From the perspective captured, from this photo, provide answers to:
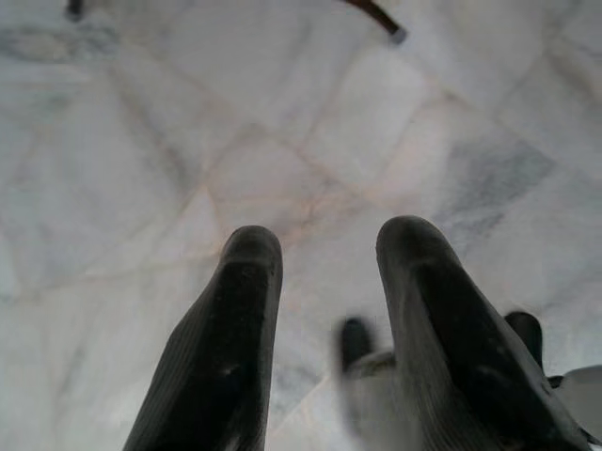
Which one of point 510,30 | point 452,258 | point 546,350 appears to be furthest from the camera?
point 510,30

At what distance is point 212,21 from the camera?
32.12 inches

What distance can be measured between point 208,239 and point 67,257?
272 mm

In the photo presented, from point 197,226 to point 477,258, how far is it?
50.0 centimetres

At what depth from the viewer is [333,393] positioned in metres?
0.65

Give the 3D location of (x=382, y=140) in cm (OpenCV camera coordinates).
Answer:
(13.8, -16.0, 69.6)

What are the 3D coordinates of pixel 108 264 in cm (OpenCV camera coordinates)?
(-36.3, 6.6, 69.7)

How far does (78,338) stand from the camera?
0.69 m

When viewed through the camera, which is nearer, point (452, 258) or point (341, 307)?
point (452, 258)

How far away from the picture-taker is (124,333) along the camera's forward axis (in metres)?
0.69

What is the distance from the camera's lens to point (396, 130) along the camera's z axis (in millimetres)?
697

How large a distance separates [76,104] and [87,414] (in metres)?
0.63

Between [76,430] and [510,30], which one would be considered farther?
[510,30]

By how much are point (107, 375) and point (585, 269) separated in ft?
2.81

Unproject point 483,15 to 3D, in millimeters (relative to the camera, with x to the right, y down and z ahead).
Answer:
(364, -439, 780)

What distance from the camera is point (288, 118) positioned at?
2.347 ft

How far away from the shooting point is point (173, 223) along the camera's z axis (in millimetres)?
698

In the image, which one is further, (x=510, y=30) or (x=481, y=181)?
(x=510, y=30)

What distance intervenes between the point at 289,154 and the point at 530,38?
0.55m

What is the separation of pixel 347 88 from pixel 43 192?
0.64 meters

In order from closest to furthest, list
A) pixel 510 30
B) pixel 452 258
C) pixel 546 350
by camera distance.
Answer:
1. pixel 452 258
2. pixel 546 350
3. pixel 510 30

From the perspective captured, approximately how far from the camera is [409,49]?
0.72 metres

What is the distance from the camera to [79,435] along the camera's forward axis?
673 mm
